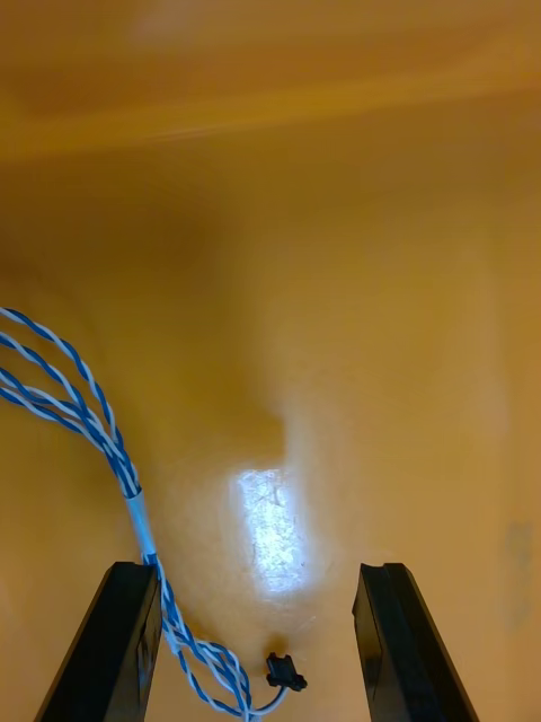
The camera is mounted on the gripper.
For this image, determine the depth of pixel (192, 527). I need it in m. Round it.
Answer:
0.13
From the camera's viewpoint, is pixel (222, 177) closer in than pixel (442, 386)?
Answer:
Yep
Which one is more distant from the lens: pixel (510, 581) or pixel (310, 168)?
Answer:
pixel (510, 581)
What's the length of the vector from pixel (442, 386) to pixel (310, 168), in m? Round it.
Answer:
0.08
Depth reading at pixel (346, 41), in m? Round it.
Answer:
0.11
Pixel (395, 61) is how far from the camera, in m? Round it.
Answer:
0.12
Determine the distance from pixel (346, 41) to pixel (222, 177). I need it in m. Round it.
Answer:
0.05
